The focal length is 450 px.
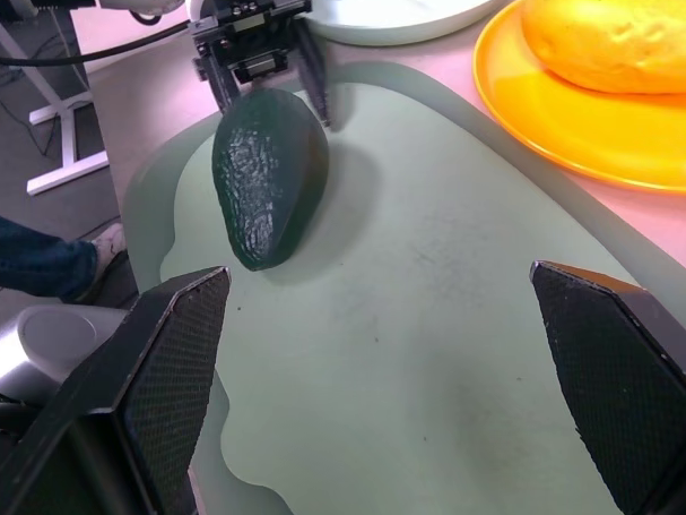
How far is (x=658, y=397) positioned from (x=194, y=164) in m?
0.261

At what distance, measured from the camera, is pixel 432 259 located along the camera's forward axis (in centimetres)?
21.0

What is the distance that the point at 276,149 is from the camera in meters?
0.208

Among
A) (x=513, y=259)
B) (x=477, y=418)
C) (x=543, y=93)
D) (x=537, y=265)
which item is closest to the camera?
(x=537, y=265)

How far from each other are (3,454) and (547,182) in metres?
0.349

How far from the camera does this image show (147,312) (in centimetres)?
7.2

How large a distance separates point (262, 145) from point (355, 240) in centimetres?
6.4

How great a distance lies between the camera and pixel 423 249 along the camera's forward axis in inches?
8.43

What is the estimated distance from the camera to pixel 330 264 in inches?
8.57

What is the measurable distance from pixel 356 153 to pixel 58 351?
0.289 meters

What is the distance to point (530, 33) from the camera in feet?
0.810

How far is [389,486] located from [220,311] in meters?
0.103

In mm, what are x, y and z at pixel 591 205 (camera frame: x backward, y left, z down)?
(-213, -119, -25)

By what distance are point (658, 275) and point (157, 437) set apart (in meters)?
0.204

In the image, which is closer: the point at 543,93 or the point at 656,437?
the point at 656,437

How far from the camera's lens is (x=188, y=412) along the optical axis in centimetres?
7.6

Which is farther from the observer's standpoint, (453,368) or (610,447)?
(453,368)

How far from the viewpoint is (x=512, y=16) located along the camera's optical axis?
0.284m

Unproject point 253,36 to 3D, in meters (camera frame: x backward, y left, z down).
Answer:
(-0.279, 0.056, -0.140)

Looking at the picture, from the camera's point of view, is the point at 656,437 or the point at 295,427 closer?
the point at 656,437

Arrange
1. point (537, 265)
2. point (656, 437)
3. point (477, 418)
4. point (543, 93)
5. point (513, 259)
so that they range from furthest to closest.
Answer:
point (543, 93) → point (513, 259) → point (477, 418) → point (537, 265) → point (656, 437)

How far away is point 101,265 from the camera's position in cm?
112.4

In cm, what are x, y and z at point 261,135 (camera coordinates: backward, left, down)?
(-21.2, 3.9, -5.8)
